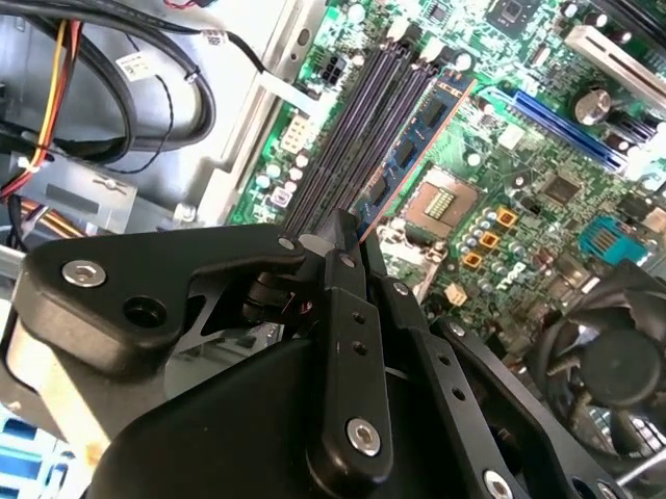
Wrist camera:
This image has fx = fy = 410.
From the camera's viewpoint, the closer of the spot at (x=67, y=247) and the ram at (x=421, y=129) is the spot at (x=67, y=247).
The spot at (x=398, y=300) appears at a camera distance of 11.6 centimetres.
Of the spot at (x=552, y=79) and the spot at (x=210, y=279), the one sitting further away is the spot at (x=552, y=79).
